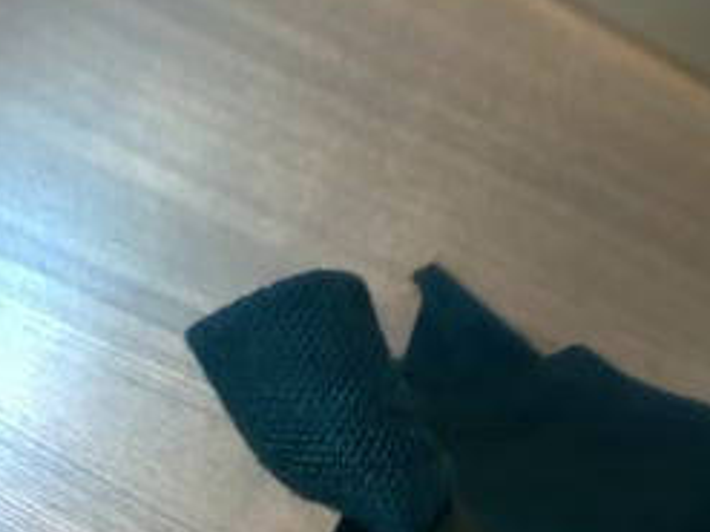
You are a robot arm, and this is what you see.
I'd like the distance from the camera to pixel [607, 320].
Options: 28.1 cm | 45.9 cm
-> 45.9 cm
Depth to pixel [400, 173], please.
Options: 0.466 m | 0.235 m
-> 0.466 m
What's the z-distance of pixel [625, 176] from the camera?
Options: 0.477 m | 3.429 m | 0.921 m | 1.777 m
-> 0.477 m
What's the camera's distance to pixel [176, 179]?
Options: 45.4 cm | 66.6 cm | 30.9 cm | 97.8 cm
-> 45.4 cm
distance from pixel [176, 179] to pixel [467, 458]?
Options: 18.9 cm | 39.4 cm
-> 18.9 cm
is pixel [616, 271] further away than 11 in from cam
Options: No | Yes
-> Yes
